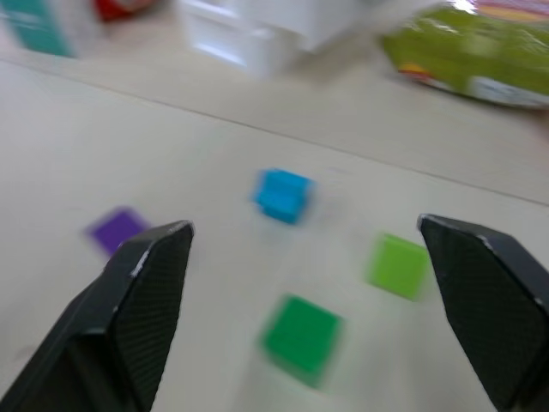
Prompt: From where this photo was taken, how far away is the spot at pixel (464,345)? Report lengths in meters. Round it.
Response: 0.08 meters

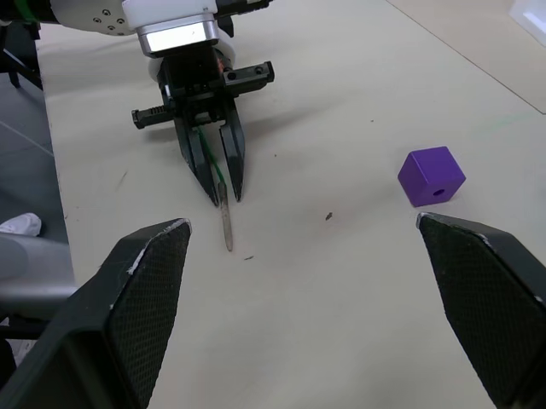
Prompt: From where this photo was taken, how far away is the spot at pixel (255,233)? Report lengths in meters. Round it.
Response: 0.22 meters

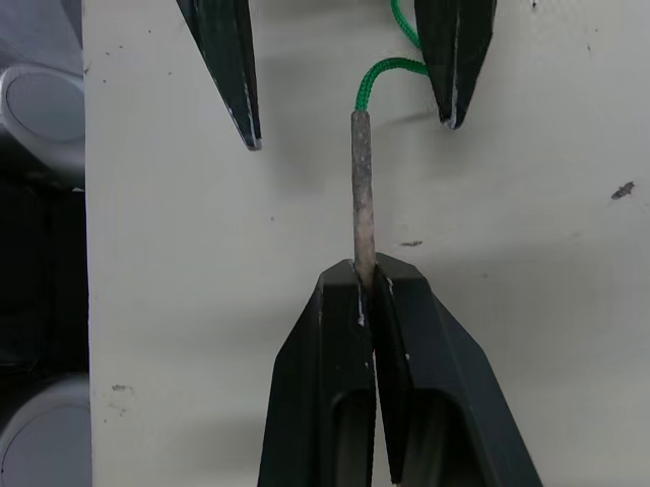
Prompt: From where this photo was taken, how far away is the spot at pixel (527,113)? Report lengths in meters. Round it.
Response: 0.12 meters

